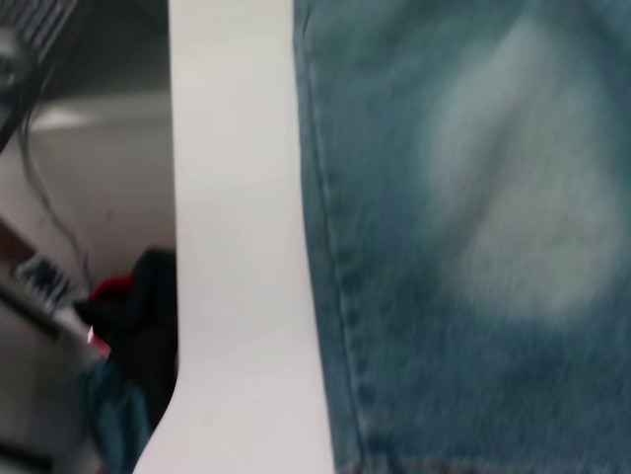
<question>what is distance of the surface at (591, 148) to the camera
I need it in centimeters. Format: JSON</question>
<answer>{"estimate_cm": 30.3}</answer>
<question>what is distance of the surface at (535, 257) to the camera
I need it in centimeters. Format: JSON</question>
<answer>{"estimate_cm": 27.6}</answer>
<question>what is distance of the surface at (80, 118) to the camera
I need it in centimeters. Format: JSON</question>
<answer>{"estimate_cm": 69.1}</answer>
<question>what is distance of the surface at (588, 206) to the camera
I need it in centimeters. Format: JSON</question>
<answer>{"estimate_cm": 28.6}</answer>
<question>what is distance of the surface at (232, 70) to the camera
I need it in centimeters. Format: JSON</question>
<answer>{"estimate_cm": 37.9}</answer>
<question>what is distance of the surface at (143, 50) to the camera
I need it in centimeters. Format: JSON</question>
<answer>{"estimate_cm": 73.7}</answer>
